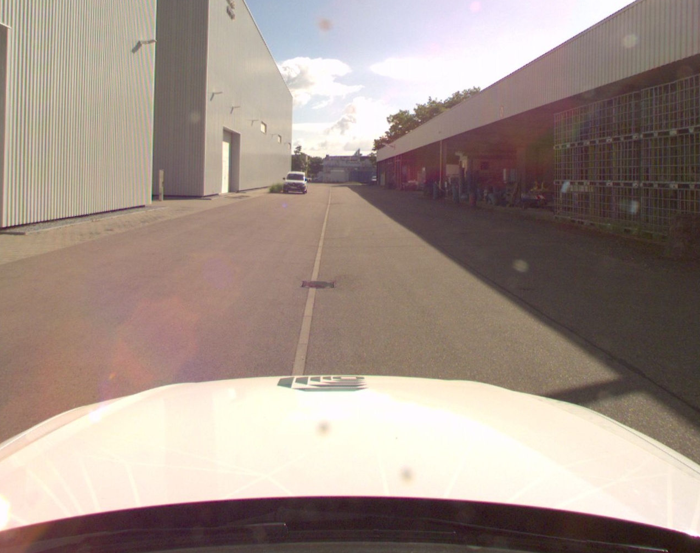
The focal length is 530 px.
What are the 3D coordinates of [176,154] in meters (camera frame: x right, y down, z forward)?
(-9.56, -6.53, 27.90)

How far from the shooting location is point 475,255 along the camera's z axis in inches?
396

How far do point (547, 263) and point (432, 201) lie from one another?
22276 mm

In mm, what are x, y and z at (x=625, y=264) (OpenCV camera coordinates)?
(4524, -251, 9293)

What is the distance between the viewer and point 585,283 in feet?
24.7

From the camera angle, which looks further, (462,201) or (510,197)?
(462,201)

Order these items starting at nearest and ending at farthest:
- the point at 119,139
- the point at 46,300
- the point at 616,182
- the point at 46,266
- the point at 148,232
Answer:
the point at 46,300 < the point at 46,266 < the point at 148,232 < the point at 616,182 < the point at 119,139

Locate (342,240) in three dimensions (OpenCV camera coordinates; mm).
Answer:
(-226, -879, 12734)

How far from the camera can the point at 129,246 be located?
9.78 m

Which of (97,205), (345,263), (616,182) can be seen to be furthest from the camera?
(97,205)

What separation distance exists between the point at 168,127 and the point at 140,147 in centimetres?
1005

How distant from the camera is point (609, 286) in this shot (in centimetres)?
732

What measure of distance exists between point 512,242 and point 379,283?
538 cm

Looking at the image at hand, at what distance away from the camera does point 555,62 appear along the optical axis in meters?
17.0

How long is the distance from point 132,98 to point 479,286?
48.6 ft

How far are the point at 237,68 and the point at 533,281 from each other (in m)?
33.1

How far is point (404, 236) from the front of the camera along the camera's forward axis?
1310cm

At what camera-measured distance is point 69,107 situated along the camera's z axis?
1307 cm

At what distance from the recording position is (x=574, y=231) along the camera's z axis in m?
14.5

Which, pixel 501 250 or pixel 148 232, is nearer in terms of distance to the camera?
pixel 501 250

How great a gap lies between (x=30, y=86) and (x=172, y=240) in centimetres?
498

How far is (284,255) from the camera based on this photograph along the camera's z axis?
10.2m
